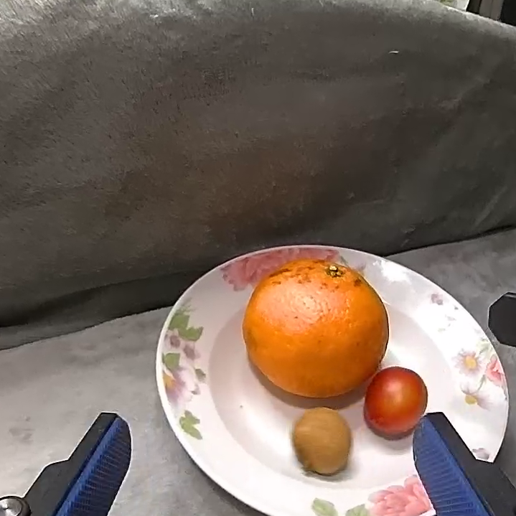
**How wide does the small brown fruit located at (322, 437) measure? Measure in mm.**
About 26 mm.

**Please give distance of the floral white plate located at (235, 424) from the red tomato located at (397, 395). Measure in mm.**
About 78 mm.

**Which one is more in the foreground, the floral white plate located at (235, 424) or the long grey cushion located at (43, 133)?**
The long grey cushion.

